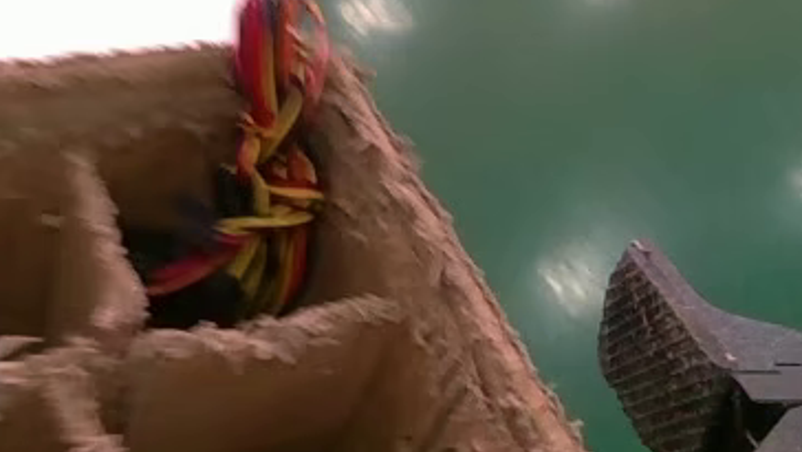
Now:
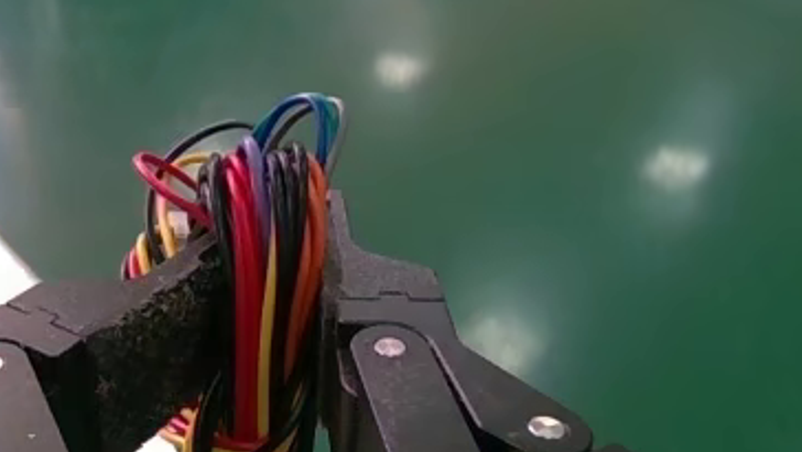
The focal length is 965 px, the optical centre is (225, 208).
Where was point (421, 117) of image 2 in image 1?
[612, 9]
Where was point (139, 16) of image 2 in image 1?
out of view
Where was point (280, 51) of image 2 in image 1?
out of view
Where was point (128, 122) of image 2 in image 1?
out of view
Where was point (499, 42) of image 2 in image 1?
out of view
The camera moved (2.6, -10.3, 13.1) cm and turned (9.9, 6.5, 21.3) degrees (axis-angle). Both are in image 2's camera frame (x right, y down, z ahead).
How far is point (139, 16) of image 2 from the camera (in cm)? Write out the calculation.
In image 1: out of view, so can't triangulate
Depth ≈ 254.9 cm
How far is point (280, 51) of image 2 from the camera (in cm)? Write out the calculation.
In image 1: out of view, so can't triangulate
Depth ≈ 237.7 cm
